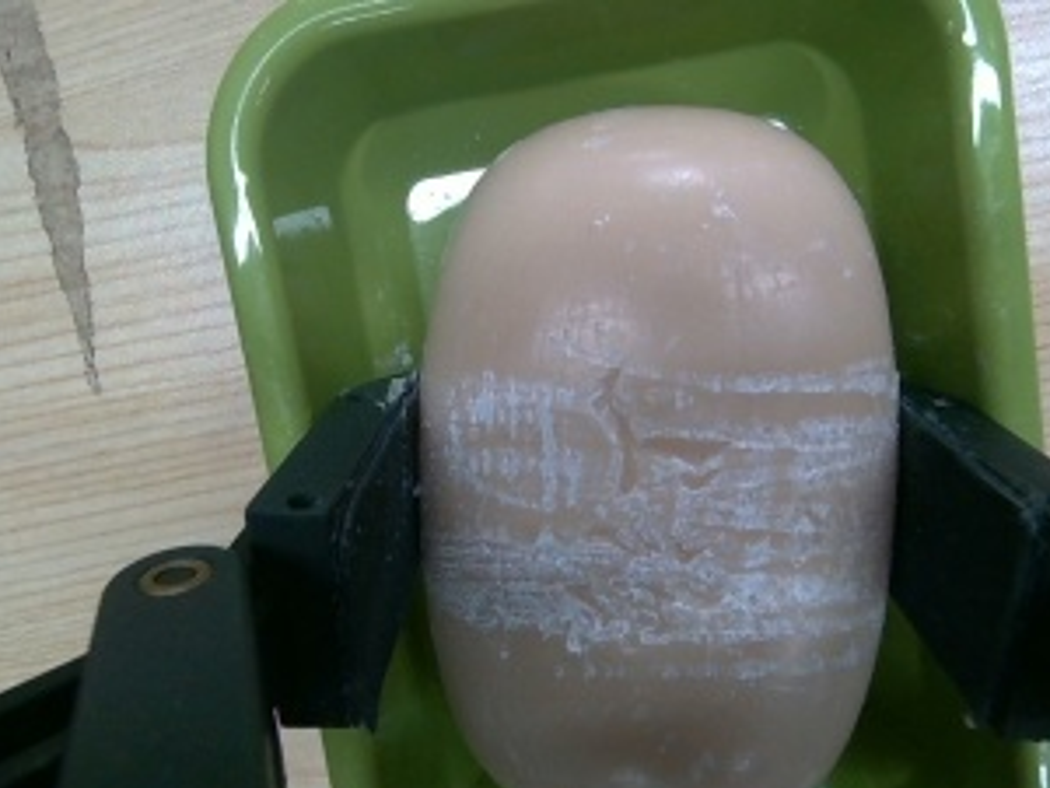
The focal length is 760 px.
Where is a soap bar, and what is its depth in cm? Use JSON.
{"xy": [663, 376], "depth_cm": 7.5}
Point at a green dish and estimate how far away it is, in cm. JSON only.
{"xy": [383, 92], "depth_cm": 9.8}
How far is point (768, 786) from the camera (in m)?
0.080
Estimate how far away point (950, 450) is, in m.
0.076
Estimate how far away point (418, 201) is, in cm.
11.1
